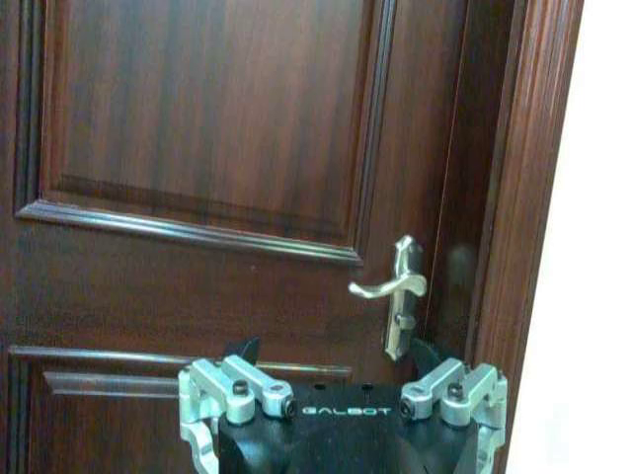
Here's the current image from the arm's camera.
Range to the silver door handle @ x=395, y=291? About 443 millimeters.
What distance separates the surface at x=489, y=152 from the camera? About 413 millimeters.
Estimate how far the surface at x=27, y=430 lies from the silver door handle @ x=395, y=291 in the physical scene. About 504 millimeters.
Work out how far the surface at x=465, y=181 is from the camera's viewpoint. About 446 millimeters.
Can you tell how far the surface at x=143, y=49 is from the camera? About 390 millimeters.
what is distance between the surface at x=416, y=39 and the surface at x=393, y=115 About 88 millimeters.
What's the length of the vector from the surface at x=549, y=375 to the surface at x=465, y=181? About 244 millimeters.
